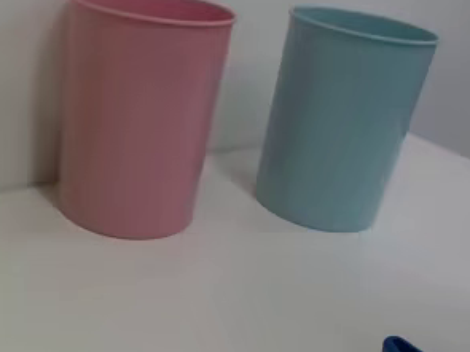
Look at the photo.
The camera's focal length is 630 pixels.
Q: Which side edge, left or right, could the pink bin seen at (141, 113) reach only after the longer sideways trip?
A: Right
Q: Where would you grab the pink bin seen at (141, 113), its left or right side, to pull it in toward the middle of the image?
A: Right
